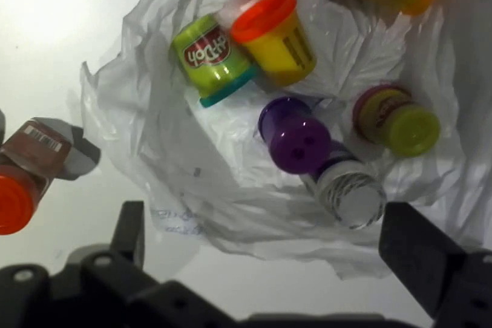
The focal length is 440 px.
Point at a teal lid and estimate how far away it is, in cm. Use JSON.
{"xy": [229, 89], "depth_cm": 31.9}
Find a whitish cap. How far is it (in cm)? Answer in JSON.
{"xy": [352, 195], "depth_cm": 31.1}
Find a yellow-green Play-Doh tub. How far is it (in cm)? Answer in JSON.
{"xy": [397, 119], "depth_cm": 32.7}
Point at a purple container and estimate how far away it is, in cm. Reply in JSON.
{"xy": [298, 144], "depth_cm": 32.6}
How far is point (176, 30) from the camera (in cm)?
31.5
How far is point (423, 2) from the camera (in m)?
0.308
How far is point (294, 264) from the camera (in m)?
0.441
